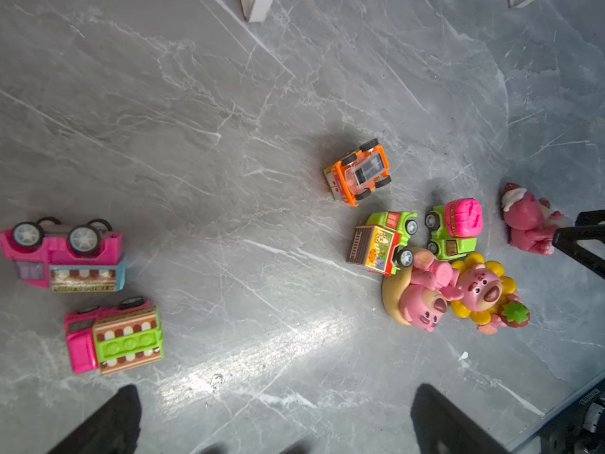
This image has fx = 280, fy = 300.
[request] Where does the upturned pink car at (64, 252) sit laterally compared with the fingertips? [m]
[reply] Maybe 0.102 m to the left.
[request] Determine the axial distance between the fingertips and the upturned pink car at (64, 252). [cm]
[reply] About 5.8 cm along the axis.
